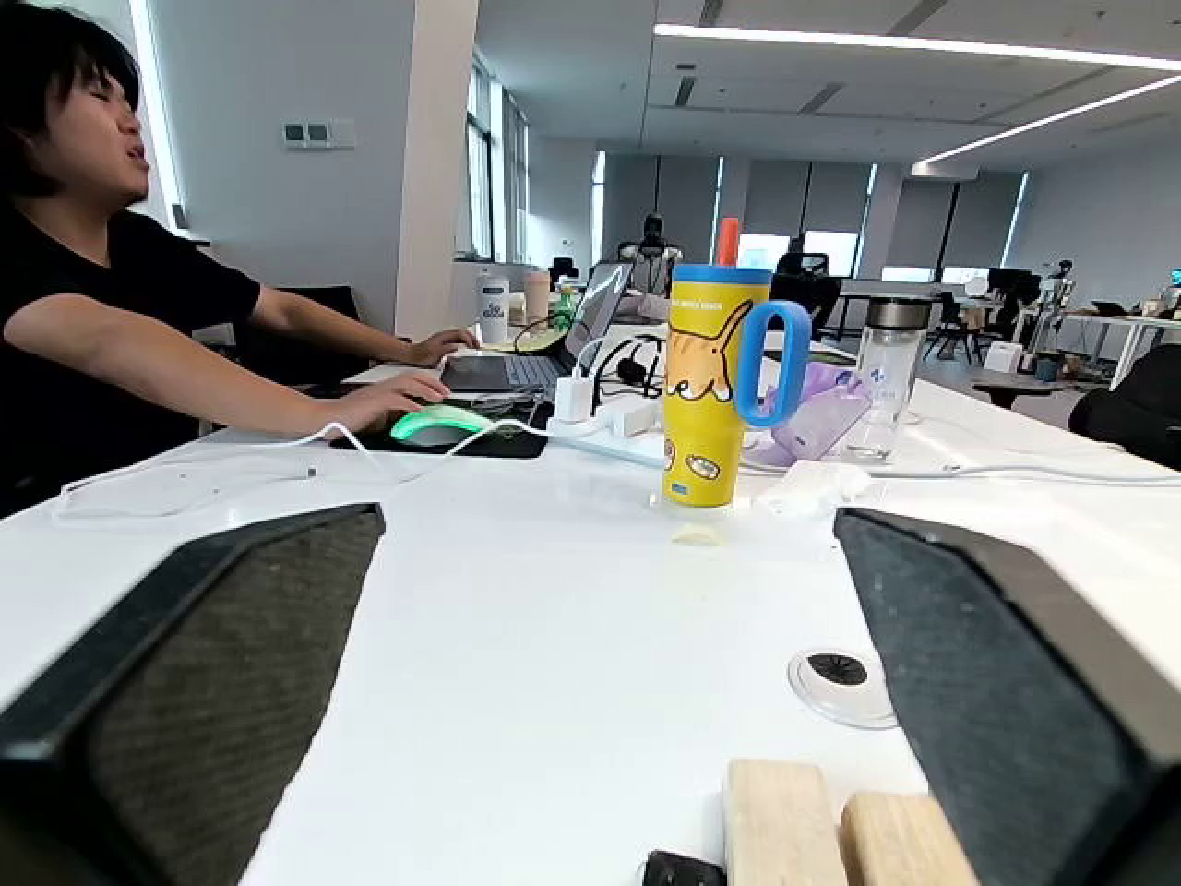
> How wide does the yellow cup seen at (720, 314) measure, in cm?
11.2
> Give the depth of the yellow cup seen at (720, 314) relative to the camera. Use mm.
444
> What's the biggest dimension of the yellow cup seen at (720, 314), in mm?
201
